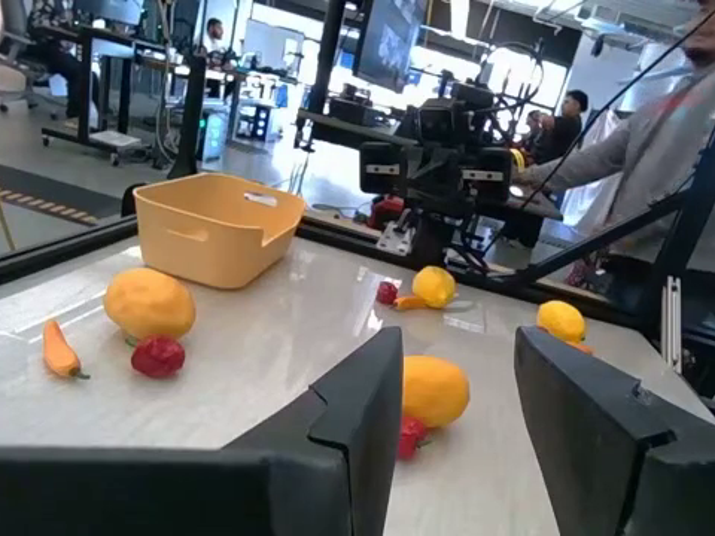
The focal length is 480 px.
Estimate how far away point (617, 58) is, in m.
4.15
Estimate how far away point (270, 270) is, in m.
0.61
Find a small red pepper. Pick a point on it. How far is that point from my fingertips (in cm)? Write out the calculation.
Where the fingertips would meet: at (459, 357), depth ≈ 11.0 cm
Small red pepper: at (413, 438), depth ≈ 35.3 cm
Forward = object depth - fingertip depth = 35.3 - 11.0 = 24.3 cm
Right of the fingertips ≈ -1.1 cm
Down from the fingertips ≈ 10.2 cm
Straight-line distance = √(forward² + right² + down²) = √(24.3² + (-1.1)² + 10.2²) = 26.4 cm
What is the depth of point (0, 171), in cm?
318.3
